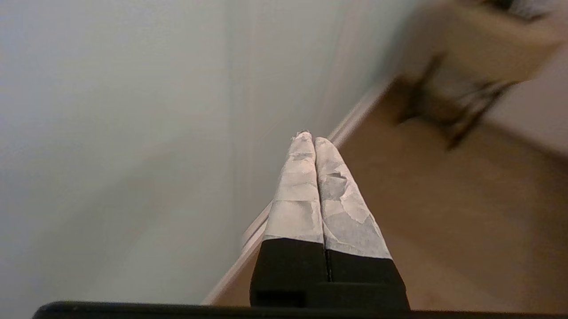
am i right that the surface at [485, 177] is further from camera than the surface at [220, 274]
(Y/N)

Y

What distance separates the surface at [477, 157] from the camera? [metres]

Roughly 1.444 metres

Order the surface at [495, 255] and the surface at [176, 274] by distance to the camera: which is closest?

The surface at [176, 274]

